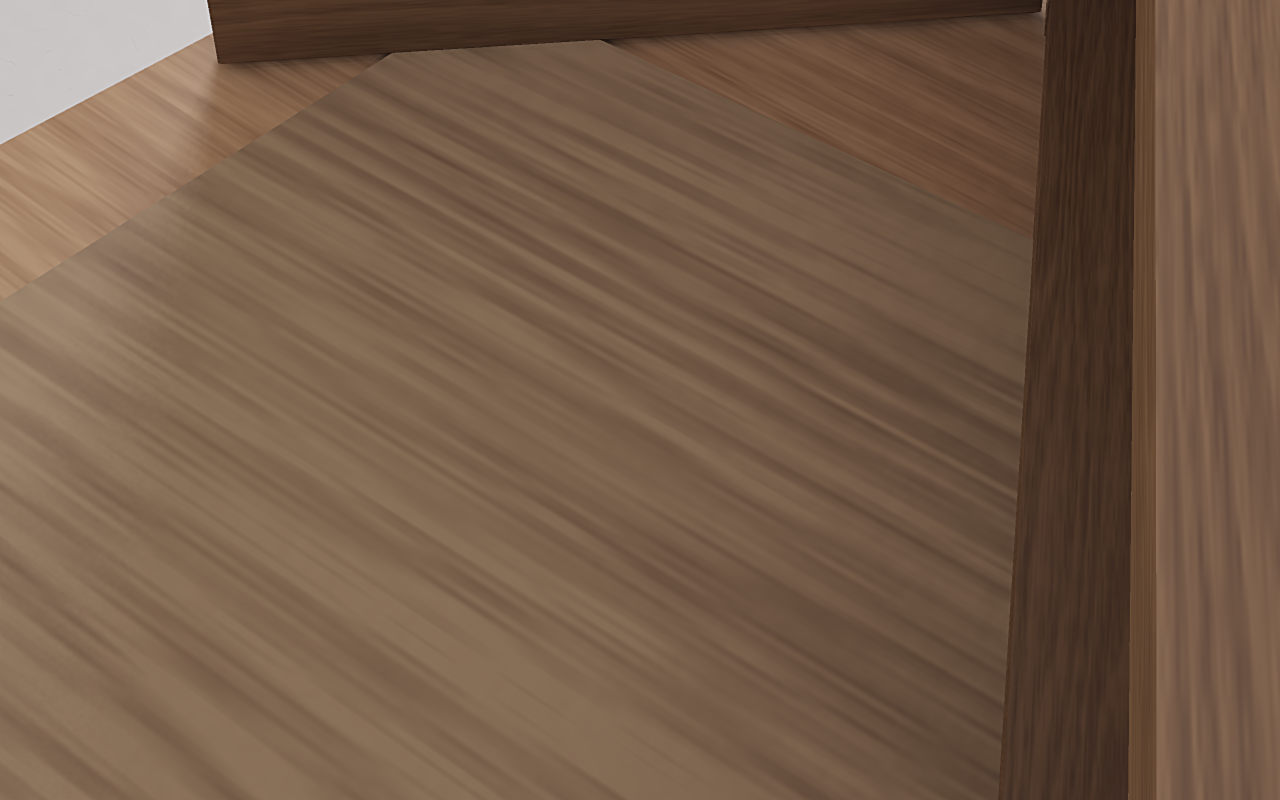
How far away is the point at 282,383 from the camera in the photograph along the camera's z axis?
52.8 cm

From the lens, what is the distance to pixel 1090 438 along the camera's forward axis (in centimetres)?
48.9

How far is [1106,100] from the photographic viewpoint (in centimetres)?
58.3

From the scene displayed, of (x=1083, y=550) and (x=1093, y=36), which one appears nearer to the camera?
(x=1083, y=550)

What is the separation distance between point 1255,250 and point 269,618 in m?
0.29

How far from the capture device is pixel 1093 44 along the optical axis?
60.3cm

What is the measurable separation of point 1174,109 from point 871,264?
30.9 centimetres

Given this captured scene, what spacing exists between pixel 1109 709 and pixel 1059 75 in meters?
0.22

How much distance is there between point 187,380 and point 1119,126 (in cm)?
25.2

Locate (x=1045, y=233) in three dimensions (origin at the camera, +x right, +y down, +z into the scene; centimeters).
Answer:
(10.2, -4.2, 54.2)

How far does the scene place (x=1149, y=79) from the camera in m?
0.26

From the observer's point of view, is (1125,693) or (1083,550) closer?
(1125,693)

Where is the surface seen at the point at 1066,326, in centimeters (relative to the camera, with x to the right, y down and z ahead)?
(10.2, -1.8, 51.6)

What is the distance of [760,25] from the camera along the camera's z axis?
63.5 cm

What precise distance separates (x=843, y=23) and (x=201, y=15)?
124.8cm

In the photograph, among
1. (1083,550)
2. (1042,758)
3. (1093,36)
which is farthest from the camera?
(1093,36)

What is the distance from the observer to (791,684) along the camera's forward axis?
17.99 inches

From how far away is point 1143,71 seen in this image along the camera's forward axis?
0.27 meters

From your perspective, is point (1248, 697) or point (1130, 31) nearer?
point (1248, 697)

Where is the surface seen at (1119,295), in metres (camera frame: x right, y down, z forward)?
(0.116, -0.025, 0.525)

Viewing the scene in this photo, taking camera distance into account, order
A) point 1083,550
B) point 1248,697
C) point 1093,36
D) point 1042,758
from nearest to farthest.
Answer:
1. point 1248,697
2. point 1042,758
3. point 1083,550
4. point 1093,36

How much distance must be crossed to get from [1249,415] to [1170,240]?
0.090ft

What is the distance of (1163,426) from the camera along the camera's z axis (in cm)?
21.1
